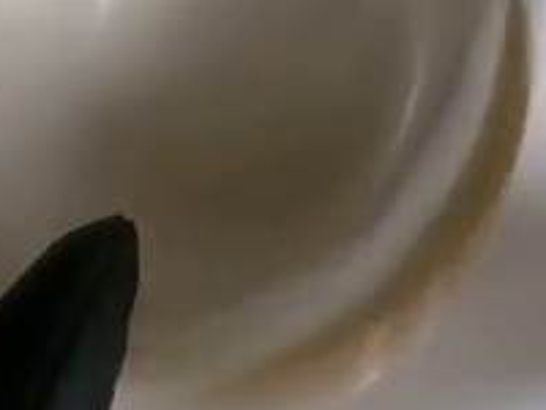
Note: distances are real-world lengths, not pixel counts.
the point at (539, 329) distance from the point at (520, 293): 1 cm.
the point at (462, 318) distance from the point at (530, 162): 4 cm.
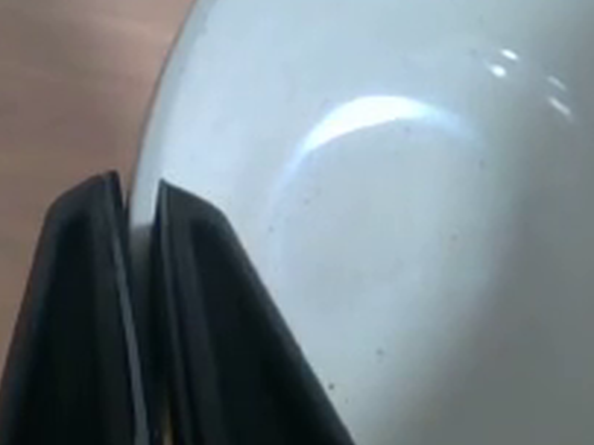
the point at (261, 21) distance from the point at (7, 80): 10 cm.
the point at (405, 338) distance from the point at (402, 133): 4 cm.
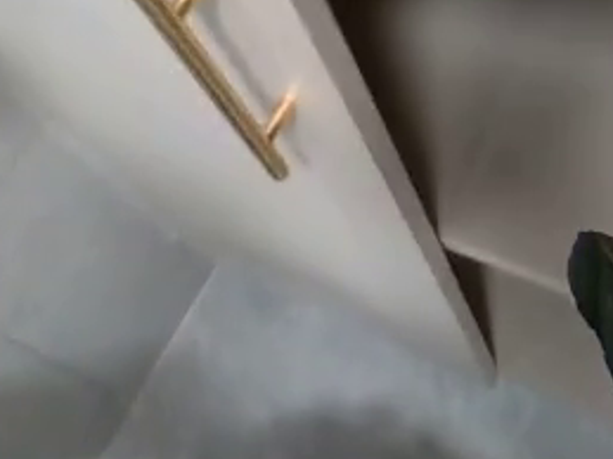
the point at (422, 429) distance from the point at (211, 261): 35 cm.
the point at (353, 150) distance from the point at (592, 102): 21 cm.
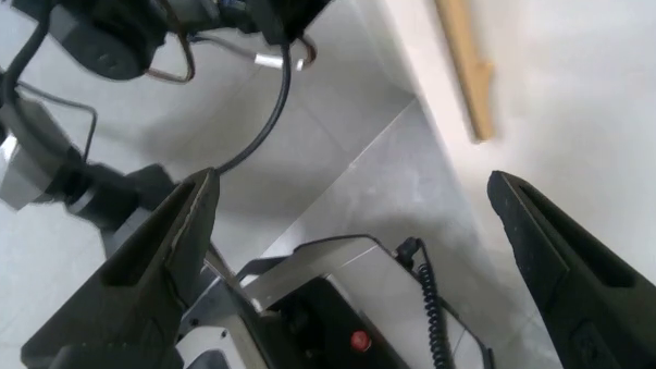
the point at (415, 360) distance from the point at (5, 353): 80 cm.
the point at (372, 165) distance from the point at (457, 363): 56 cm.
